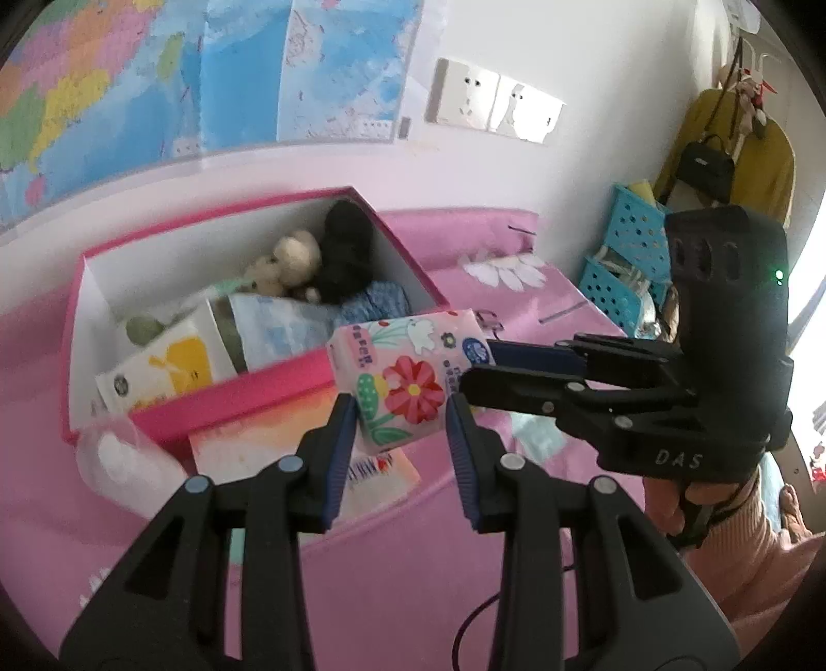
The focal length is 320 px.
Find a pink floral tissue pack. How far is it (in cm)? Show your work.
Location: (402, 366)
Edges: (395, 319), (437, 430)
Apparent size = √((437 − 395)² + (430 − 319)²) = 119 px
Real size ≈ 5.1 cm
Depth = focal length × real size / apparent size = 320 × 5.1 / 119 = 13.7 cm
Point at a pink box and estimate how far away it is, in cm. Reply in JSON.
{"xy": [170, 259], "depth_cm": 23.7}
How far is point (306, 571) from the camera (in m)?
0.157
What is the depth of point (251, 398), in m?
0.168
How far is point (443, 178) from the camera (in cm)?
39.0
